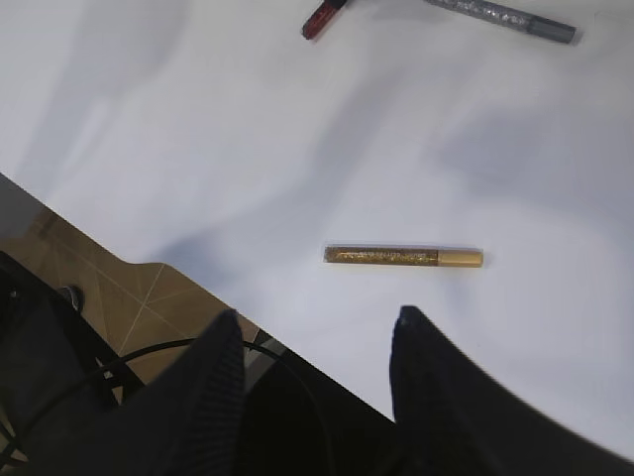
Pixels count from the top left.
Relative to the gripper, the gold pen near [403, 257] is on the right.
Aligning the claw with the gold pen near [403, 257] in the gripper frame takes 77 mm to the right and 119 mm down.
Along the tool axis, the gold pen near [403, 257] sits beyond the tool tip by 245 mm.
